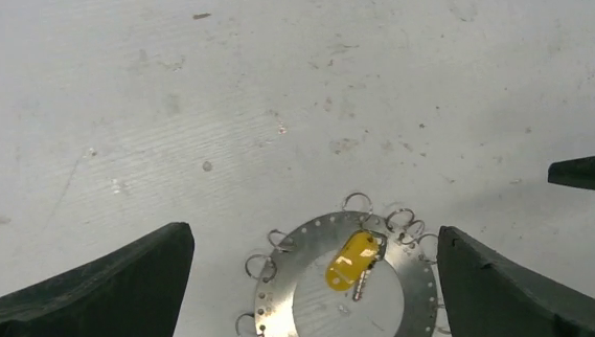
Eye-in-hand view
Q1. Depth of the surface at (x=173, y=243) from the viewer, in inches? Just the number.
A1. 5.3

Q2. Give an estimate of the distance between the surface at (x=215, y=83) and the surface at (x=359, y=158). Use inches. Just the number.
A2. 4.7

Q3. Of the two, the surface at (x=141, y=273) and the surface at (x=359, y=158), which one is farther back?
A3. surface at (x=359, y=158)

Q4. What's the distance to the surface at (x=215, y=83) from the camera position, in inches? Just the number.
A4. 13.2

